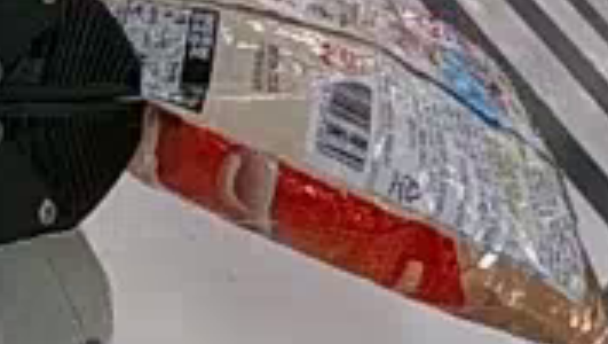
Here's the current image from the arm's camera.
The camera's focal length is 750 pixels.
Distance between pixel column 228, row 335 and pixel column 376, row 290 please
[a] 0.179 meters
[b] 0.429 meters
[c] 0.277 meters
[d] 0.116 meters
d
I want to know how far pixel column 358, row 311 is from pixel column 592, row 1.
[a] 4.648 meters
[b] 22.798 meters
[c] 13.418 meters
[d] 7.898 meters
a
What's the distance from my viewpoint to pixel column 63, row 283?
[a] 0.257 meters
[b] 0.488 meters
a
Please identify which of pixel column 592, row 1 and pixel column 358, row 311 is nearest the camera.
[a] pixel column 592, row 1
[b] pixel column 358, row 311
b
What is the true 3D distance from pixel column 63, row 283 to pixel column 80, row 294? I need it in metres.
0.007 meters
